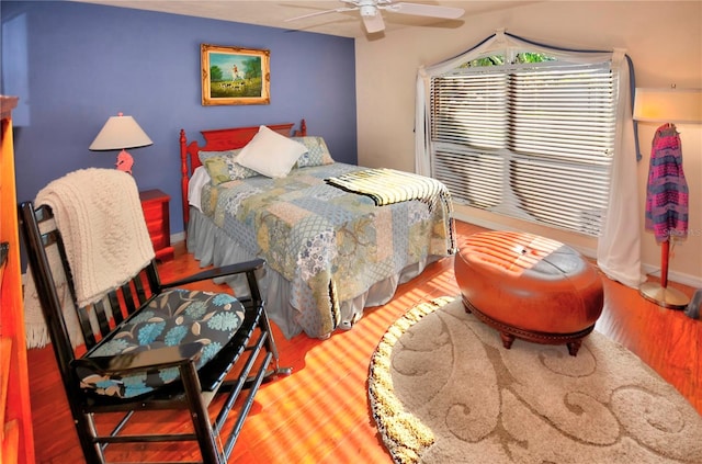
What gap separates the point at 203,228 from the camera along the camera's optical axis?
370 centimetres

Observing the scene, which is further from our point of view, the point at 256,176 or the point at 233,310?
the point at 256,176

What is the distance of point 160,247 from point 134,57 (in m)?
1.68

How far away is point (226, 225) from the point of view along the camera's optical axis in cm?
323

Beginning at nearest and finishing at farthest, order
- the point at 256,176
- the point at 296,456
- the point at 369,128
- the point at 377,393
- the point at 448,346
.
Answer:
the point at 296,456 < the point at 377,393 < the point at 448,346 < the point at 256,176 < the point at 369,128

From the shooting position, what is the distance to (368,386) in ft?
6.85

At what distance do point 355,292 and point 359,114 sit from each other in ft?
11.6

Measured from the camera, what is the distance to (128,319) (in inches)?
70.2

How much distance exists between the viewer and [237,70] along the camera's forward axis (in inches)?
166

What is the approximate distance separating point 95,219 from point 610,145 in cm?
361

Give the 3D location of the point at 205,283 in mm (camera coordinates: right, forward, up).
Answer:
(-1158, 3244, -411)

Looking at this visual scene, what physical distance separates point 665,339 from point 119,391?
2.86 m

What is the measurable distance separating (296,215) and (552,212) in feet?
8.41

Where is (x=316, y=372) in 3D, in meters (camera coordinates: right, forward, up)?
(-0.19, 2.21, -0.76)

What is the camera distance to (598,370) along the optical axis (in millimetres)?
2148

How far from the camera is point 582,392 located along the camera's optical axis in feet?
6.54

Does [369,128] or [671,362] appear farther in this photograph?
[369,128]

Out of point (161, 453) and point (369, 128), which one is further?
point (369, 128)

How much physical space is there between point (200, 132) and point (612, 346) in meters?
3.89

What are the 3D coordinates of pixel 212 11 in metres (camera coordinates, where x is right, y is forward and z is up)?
(-1.25, 3.68, 1.99)

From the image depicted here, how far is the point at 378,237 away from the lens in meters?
2.81

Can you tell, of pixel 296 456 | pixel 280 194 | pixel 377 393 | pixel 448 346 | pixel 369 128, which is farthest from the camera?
pixel 369 128

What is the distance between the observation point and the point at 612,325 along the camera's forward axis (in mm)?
2594
